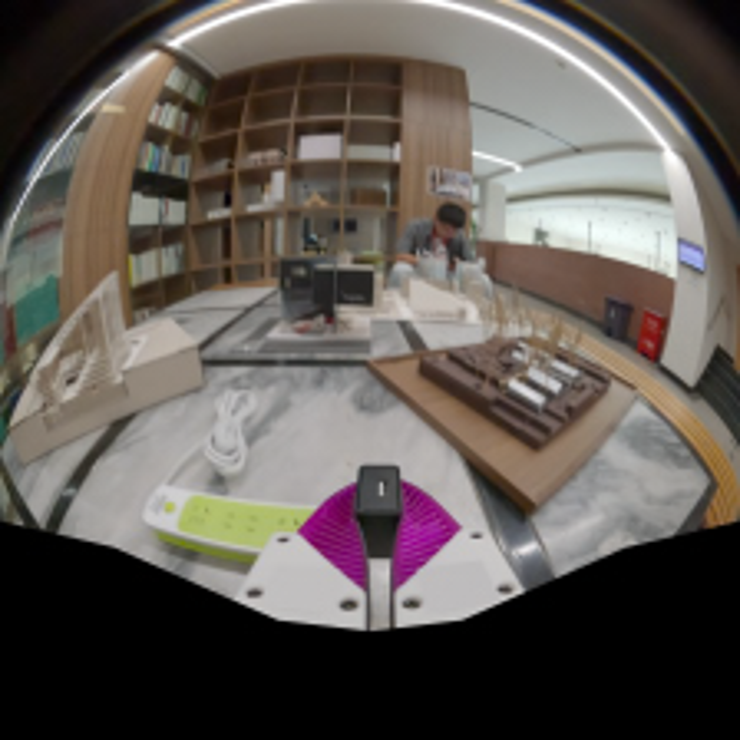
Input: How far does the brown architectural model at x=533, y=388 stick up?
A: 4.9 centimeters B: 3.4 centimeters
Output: A
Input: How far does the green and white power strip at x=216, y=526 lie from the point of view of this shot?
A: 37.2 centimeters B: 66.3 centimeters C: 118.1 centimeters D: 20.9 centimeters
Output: D
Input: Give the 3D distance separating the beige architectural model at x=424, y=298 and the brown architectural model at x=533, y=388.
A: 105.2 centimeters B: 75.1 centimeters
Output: B
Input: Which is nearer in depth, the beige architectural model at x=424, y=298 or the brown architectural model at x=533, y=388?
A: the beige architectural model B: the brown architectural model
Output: B
